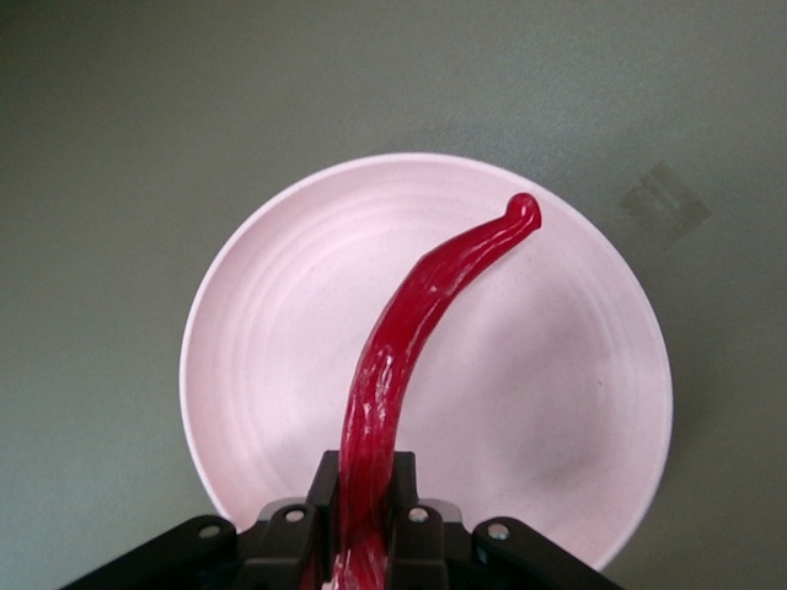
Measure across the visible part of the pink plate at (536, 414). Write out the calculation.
Real span ~ 19.2 cm
Edges: (187, 324), (668, 377)
Span in pixels = sqrt((668 - 187)**2 + (377 - 324)**2) = 484 px
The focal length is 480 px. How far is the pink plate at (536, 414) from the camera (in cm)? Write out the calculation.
Depth = focal length * real span / span in pixels = 480 * 19.2 / 484 = 19.0 cm
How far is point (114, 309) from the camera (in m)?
0.234
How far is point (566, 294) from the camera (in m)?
0.191
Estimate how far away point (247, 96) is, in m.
0.209
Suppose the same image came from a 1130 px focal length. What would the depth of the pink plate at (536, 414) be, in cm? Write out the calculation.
Depth = focal length * real span / span in pixels = 1130 * 19.2 / 484 = 44.8 cm
